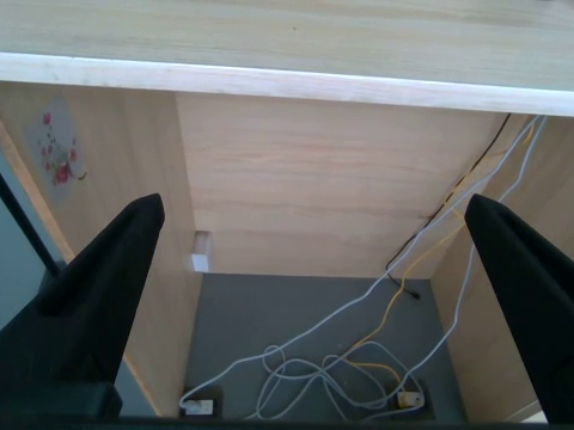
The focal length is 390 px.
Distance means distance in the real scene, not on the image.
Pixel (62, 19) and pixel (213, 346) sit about 39 inches from each other.
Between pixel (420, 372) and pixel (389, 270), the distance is 12 inches.
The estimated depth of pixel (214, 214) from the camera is 42 inches.
